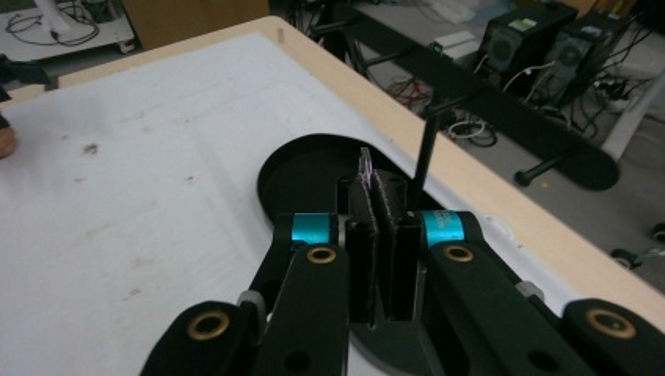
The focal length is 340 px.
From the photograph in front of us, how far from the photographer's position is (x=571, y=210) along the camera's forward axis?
4.076ft

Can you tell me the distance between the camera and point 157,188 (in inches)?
15.83

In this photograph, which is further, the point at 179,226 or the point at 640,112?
the point at 640,112

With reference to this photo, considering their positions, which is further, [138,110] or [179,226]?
[138,110]

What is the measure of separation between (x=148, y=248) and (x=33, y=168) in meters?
0.216

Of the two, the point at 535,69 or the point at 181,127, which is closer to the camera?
the point at 181,127

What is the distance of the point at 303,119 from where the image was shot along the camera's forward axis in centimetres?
48.1

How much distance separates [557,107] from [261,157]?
5.009ft

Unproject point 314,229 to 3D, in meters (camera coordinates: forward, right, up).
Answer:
(0.087, -0.004, -0.011)

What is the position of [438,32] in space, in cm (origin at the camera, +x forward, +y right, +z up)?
(205.3, 64.2, 94.2)

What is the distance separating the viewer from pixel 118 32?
5.897ft

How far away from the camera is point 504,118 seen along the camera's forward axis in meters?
0.207

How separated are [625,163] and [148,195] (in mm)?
1736

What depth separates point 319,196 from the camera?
0.394 m

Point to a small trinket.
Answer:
[364,166]

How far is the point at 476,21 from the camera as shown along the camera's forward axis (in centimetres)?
210.1

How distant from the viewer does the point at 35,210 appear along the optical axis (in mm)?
383

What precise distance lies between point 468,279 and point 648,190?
1717 millimetres
